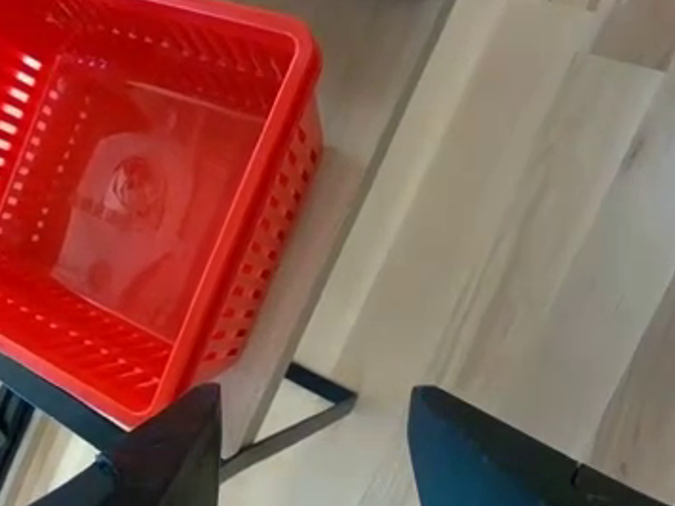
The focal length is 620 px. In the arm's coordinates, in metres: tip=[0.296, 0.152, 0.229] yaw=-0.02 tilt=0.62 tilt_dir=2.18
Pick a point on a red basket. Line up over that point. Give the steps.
Red basket: pixel (90, 153)
Where the gripper would land: (467, 401)
Offset right in the picture ≈ -0.126 m
Offset up in the picture ≈ 0.100 m
Picture right, in the arm's axes = (cos(yaw), sin(yaw)) = (cos(-0.02), sin(-0.02)) = (1.000, -0.020)
Picture up, in the arm's axes = (-sin(yaw), cos(yaw)) = (0.020, 1.000)
Move = offset right · picture right + offset up · picture up = -0.126 · (1.000, -0.020) + 0.100 · (0.020, 1.000) = (-0.124, 0.103) m
Goal = tip + move = (0.296, 0.152) + (-0.124, 0.103) = (0.172, 0.255) m
Length of the move = √((-0.124)² + 0.103²) = 0.161 m
Lined up to begin with (within 0.02 m)? 0.161 ≥ 0.02, so no
